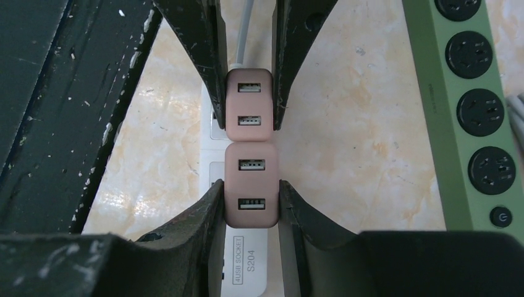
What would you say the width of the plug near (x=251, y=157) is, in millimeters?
Approximately 24mm.
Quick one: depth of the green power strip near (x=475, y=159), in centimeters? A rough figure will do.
About 20cm.
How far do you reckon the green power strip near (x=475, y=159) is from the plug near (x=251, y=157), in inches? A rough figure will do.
I'd say 7in.
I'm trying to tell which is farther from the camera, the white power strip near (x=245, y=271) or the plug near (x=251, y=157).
The white power strip, it's more distant.
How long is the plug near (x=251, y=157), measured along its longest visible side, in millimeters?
I'd say 39mm.
